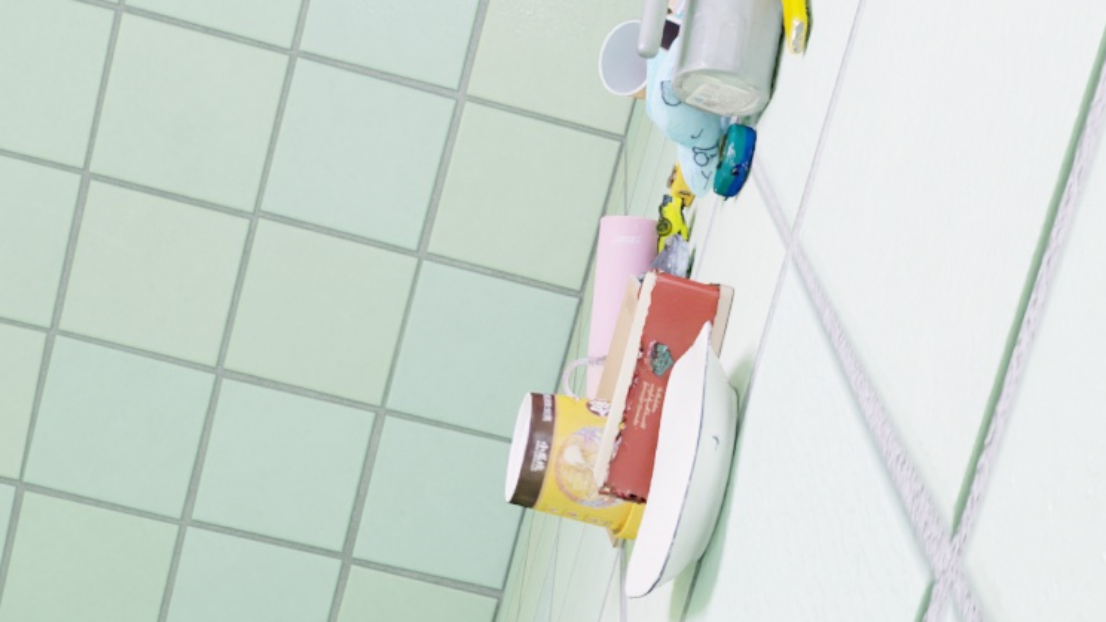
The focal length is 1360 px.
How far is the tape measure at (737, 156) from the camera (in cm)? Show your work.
Opposite edges: (743, 124), (725, 198)
Physical span across the line of sight: about 6.1 cm
Apparent span = sqrt((743 - 725)^2 + (198 - 124)^2) = 76 px
Distance from the camera = focal length * physical span / apparent span = 1360 * 6.1 / 76 = 109.2 cm
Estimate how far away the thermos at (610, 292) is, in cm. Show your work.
Opposite edges: (633, 216), (591, 398)
Physical span across the line of sight: about 19.4 cm
Apparent span = sqrt((633 - 591)^2 + (398 - 216)^2) = 187 px
Distance from the camera = focal length * physical span / apparent span = 1360 * 19.4 / 187 = 141.1 cm
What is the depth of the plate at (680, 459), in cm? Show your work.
Opposite edges: (706, 323), (647, 596)
Physical span across the line of sight: about 17.9 cm
Apparent span = sqrt((706 - 647)^2 + (596 - 323)^2) = 279 px
Distance from the camera = focal length * physical span / apparent span = 1360 * 17.9 / 279 = 87.3 cm
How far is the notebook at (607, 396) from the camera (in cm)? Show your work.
Opposite edges: (629, 280), (631, 540)
Physical span across the line of sight: about 24.6 cm
Apparent span = sqrt((631 - 629)^2 + (540 - 280)^2) = 260 px
Distance from the camera = focal length * physical span / apparent span = 1360 * 24.6 / 260 = 128.7 cm
